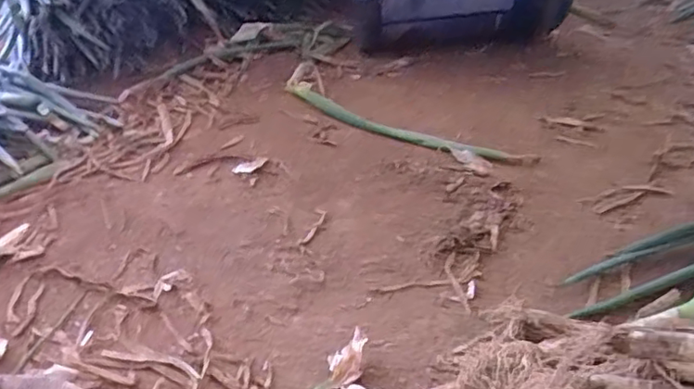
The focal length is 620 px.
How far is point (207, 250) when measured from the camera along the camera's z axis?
726 mm

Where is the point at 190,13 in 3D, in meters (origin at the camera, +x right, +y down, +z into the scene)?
(-0.315, -0.366, 1.251)

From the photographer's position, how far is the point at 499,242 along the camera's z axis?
0.75 meters

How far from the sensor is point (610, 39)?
1285mm

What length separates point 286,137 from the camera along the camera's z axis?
38.48 inches

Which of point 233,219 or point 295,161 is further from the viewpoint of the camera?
point 295,161

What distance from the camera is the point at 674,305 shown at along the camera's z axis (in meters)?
0.61

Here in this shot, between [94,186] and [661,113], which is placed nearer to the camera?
[94,186]

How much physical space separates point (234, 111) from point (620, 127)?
635mm

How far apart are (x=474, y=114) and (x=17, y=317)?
2.531 feet

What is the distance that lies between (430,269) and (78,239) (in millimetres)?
435

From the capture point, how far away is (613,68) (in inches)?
45.74

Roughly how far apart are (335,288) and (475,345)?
0.552 ft

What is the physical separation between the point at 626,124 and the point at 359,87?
0.47 meters

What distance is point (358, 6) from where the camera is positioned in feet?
4.09

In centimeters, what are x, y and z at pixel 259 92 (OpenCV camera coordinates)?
(-15.9, -18.6, 112.7)

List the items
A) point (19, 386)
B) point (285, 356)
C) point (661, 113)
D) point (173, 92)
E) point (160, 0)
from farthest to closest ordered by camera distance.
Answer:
point (160, 0), point (173, 92), point (661, 113), point (285, 356), point (19, 386)

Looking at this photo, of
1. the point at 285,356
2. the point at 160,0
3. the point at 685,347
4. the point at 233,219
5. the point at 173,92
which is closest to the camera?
the point at 685,347

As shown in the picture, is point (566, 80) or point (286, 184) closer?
point (286, 184)

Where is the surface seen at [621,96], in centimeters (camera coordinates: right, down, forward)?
(47.2, -16.9, 106.9)

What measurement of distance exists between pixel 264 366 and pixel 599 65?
89.5 centimetres

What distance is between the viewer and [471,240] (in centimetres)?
74.4

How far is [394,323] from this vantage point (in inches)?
25.38
